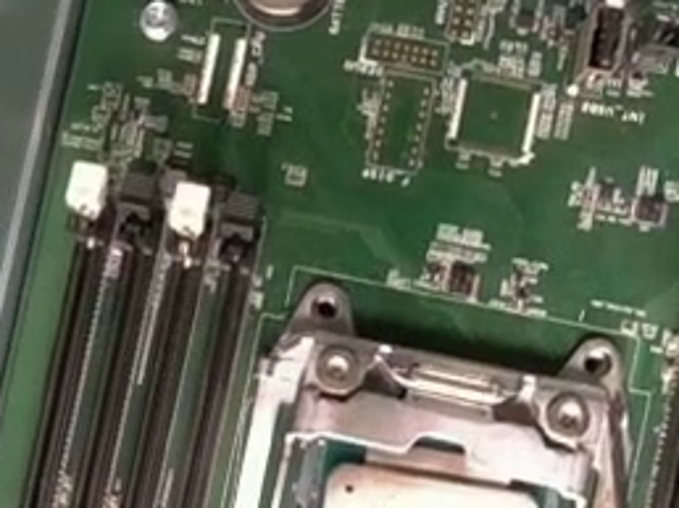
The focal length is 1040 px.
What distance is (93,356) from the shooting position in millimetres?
210

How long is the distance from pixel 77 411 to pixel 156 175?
51 millimetres

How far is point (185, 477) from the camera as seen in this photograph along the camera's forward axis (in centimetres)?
20.8

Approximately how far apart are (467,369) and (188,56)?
0.09 m

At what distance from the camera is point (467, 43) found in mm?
223

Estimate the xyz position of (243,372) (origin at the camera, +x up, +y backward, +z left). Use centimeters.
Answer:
(-2.4, -21.2, 2.0)

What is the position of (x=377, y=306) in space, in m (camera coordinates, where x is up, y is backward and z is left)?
(-0.011, -0.215, -0.008)

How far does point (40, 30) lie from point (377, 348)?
0.09 metres

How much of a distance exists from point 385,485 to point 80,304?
0.07 meters

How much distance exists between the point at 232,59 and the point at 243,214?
0.04 m

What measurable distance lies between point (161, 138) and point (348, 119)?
0.04 meters

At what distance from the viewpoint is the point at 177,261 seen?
210 mm

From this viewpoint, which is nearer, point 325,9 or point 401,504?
point 401,504

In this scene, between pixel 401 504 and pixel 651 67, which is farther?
pixel 651 67

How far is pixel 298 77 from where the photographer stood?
0.22m

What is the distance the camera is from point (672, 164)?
8.67 inches

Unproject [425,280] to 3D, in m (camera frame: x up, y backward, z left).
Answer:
(-0.006, -0.215, -0.017)

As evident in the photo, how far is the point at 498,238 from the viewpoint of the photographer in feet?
0.71

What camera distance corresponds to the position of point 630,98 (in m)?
0.22

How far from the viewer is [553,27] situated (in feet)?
0.73
